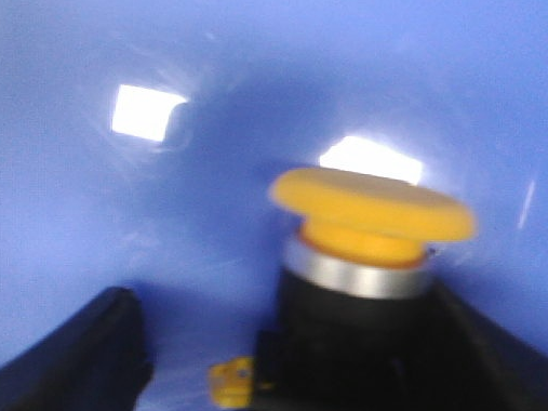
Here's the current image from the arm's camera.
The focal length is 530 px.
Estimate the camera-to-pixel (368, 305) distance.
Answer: approximately 0.095 metres
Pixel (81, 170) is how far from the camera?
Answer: approximately 0.121 metres
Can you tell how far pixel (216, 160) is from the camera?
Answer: approximately 0.121 metres
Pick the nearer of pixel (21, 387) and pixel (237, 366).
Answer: pixel (21, 387)
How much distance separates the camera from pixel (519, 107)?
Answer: approximately 0.121 metres
